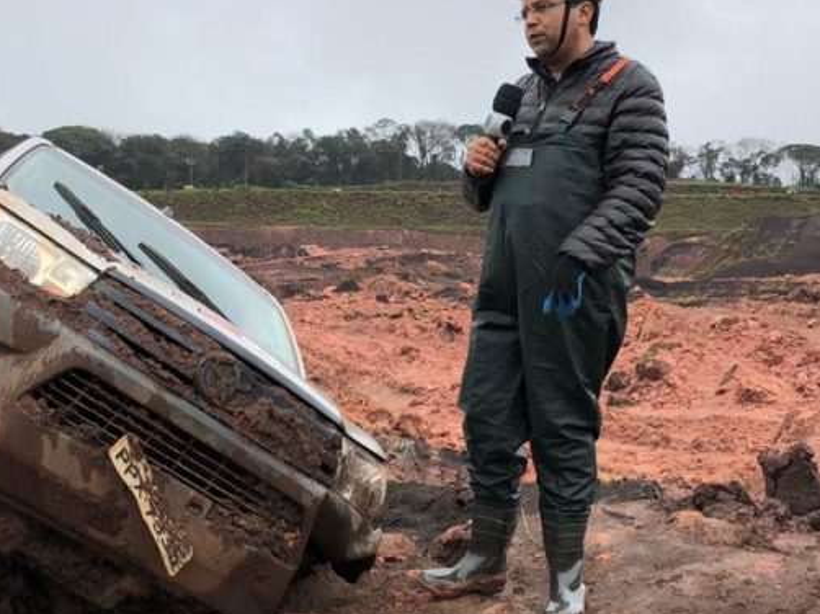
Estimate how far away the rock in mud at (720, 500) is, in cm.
535.9
